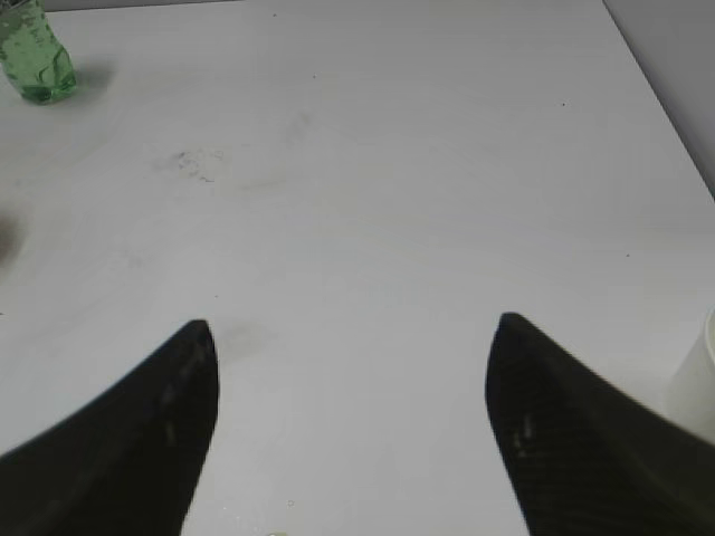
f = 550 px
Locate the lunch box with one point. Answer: I can't find the lunch box in this picture.
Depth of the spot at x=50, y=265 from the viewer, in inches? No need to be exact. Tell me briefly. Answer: About 16in.
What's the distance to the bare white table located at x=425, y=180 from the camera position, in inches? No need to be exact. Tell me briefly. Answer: About 18in.
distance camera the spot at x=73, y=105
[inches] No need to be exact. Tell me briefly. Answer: Somewhere near 21in.
